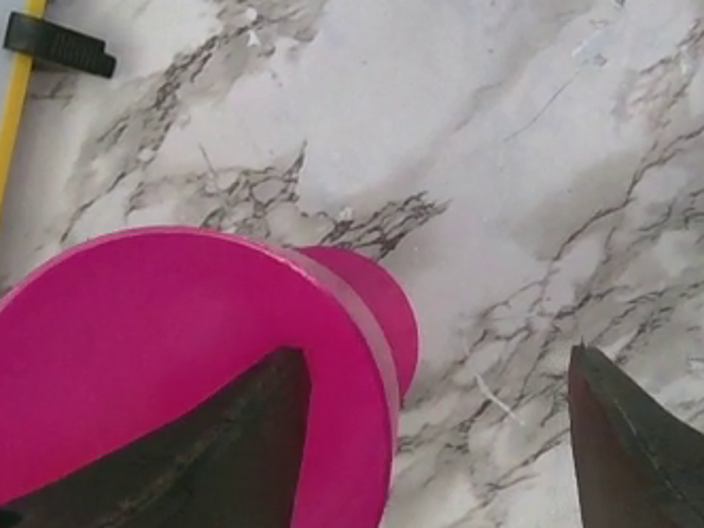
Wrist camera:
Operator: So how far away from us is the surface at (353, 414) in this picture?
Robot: 15.8 centimeters
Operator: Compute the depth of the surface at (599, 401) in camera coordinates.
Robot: 11.3 centimeters
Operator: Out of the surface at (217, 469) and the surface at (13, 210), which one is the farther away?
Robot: The surface at (13, 210)
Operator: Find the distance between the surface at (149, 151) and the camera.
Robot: 33.1 centimeters
